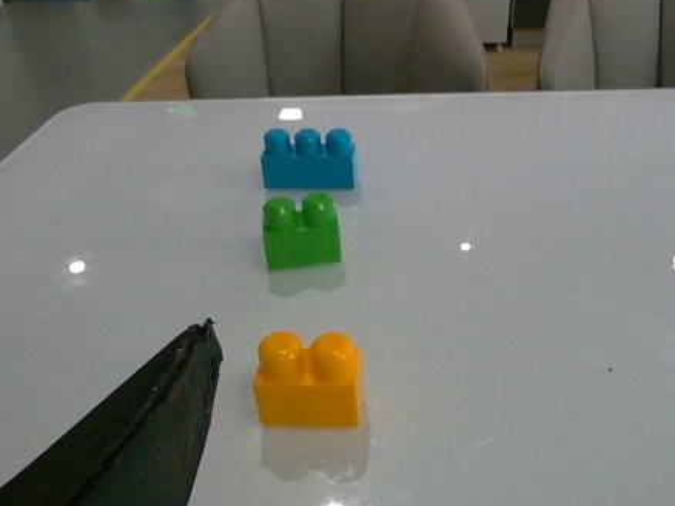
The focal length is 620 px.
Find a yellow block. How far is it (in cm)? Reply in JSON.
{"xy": [310, 378], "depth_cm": 36.8}
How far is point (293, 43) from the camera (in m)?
1.05
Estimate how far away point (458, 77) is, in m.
0.97
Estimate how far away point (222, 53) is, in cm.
97.6
